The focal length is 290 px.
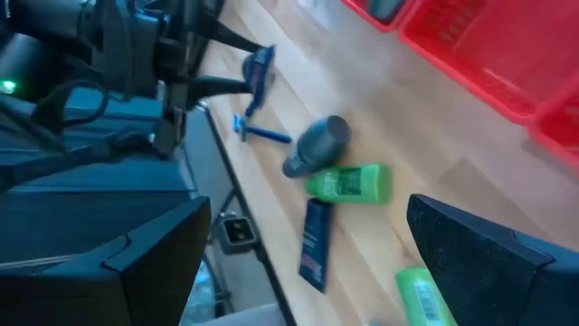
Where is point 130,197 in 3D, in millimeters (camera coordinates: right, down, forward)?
(-1315, 298, 2458)

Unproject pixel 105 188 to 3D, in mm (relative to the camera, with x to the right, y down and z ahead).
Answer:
(-1484, 216, 2382)

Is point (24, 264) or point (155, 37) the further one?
point (24, 264)

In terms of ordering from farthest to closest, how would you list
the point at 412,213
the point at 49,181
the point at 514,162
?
the point at 49,181, the point at 514,162, the point at 412,213

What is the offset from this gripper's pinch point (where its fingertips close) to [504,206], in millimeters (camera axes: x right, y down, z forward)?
(143, 13, 97)

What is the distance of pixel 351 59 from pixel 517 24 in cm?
15.2

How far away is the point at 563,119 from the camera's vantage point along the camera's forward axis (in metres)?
0.15

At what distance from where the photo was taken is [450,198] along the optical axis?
235 millimetres

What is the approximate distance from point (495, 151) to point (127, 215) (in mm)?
2587

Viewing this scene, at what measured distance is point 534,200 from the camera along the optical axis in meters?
0.19

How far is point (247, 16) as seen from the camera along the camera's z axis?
20.51 inches

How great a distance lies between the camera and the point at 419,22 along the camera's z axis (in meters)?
0.21

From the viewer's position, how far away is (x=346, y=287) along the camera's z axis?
309mm

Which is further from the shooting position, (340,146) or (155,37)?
(340,146)

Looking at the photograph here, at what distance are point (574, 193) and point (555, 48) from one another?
0.09 metres

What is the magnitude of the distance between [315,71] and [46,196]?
8.128 feet

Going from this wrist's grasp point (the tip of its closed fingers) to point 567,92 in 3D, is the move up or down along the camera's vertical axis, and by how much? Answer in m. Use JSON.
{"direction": "up", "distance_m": 0.052}

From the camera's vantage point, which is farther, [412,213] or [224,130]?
[224,130]

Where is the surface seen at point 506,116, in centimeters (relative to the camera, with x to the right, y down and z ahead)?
(12.1, -2.5, 16.1)

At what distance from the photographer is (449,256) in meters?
0.08

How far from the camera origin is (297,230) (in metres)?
0.37

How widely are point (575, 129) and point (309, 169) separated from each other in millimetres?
221

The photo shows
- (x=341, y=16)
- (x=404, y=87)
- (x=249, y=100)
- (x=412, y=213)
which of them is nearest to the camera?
(x=412, y=213)

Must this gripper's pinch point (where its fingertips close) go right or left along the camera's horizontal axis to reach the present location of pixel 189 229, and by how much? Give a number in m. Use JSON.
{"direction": "left", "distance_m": 0.040}

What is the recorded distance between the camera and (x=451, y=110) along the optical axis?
0.785 feet

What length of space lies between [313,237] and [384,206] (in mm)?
86

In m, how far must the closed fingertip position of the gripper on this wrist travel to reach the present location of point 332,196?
0.19
